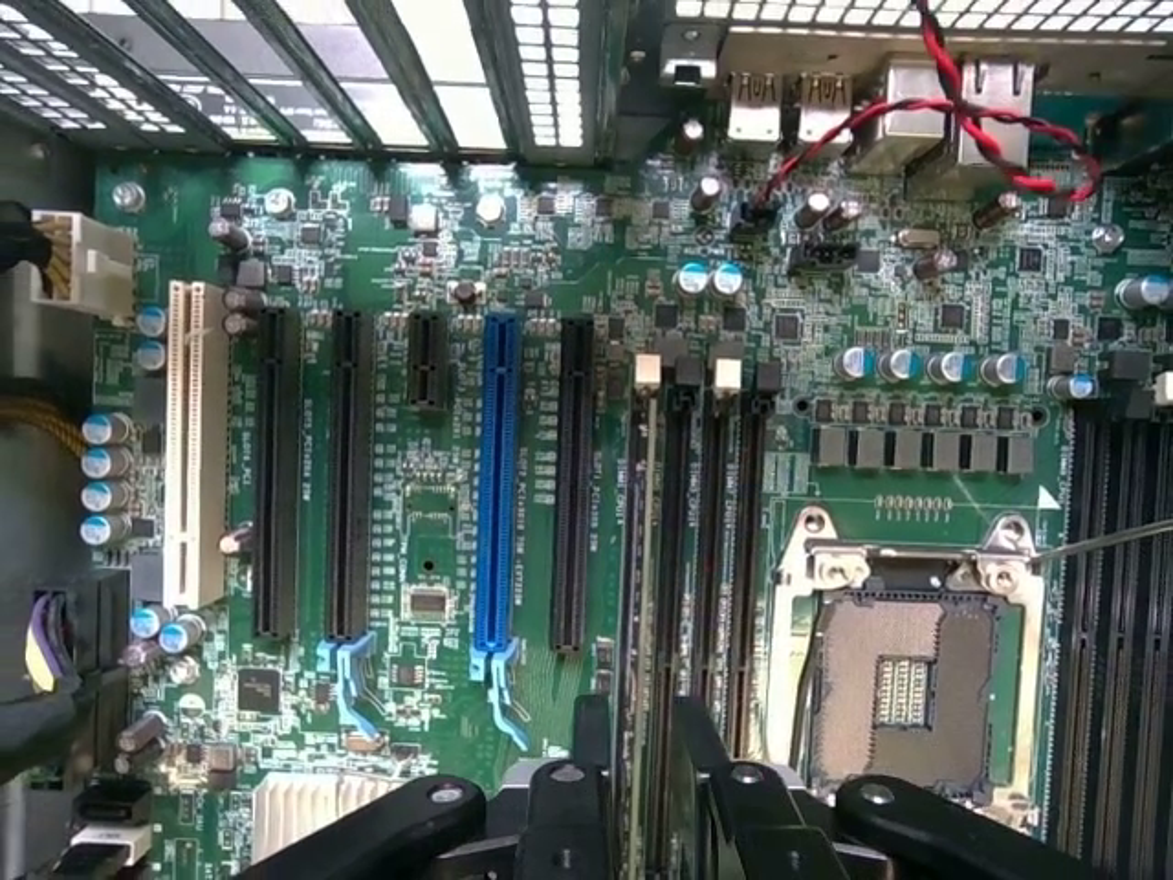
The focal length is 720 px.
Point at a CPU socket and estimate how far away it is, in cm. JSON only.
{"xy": [904, 679], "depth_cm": 20.2}
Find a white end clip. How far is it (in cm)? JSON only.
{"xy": [644, 374], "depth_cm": 18.2}
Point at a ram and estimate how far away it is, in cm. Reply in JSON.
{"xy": [640, 589], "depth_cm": 20.2}
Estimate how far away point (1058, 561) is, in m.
0.20
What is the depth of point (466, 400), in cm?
20.2
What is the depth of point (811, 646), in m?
0.20
